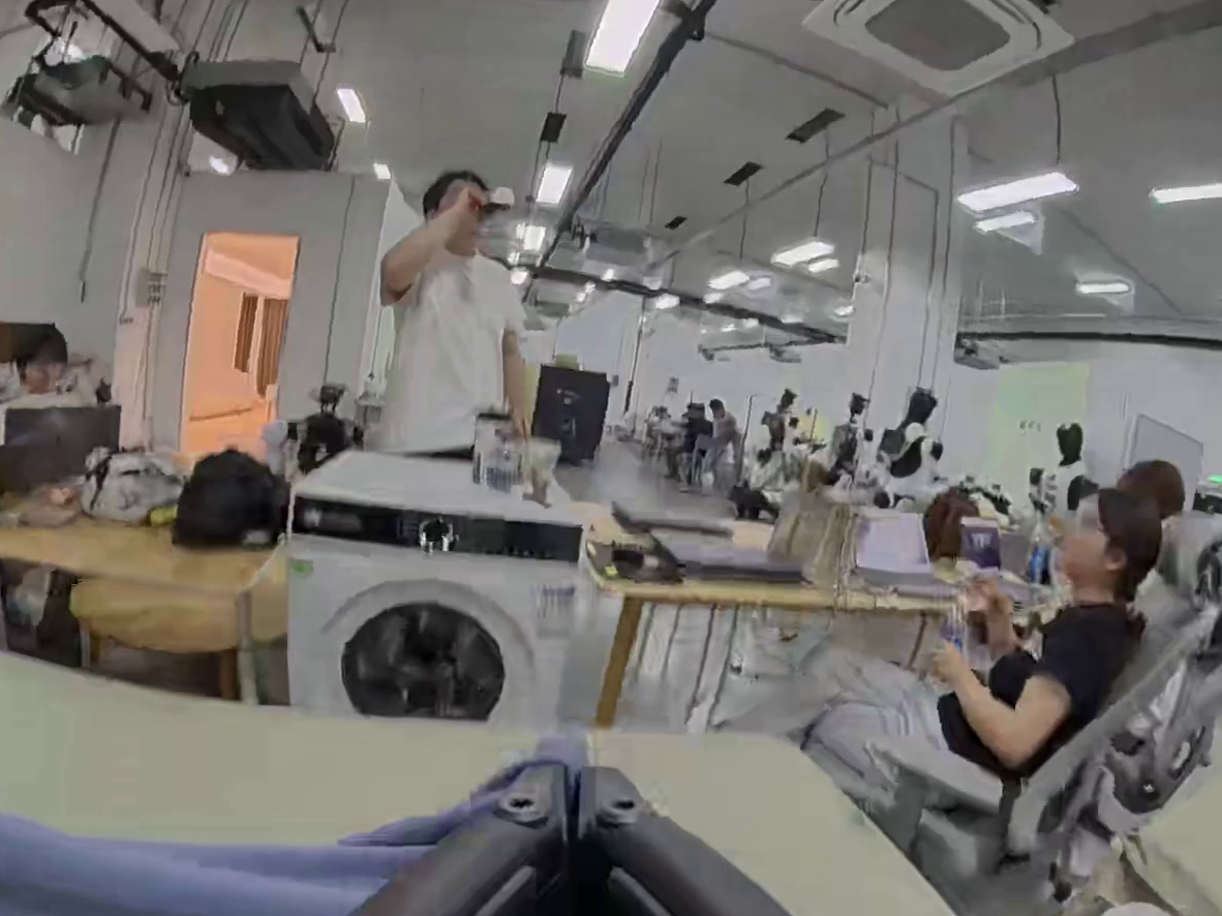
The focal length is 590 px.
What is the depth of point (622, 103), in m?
6.43
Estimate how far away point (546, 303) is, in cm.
808.0
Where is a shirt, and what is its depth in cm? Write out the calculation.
Location: (448, 366)
Opposite edges: (394, 347), (502, 360)
Size in pixels = √((502 - 394)² + (360 - 347)²) = 109 px
True size ≈ 31.3 cm
Distance = focal length × true size / size in pixels = 590 × 31.3 / 109 = 169.4 cm
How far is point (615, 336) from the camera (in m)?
7.94
